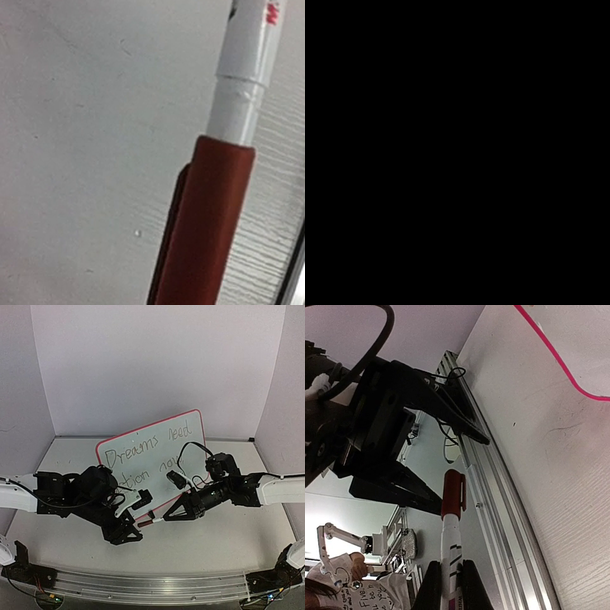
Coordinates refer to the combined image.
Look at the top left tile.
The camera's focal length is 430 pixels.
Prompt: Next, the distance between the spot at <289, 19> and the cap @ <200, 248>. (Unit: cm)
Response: 25.5

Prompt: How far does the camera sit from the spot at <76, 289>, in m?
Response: 0.234

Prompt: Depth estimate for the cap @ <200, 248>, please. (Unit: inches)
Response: 2.9

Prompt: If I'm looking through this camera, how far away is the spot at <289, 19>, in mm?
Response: 285

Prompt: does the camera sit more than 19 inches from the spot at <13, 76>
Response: no

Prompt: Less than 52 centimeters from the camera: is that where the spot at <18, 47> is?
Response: yes

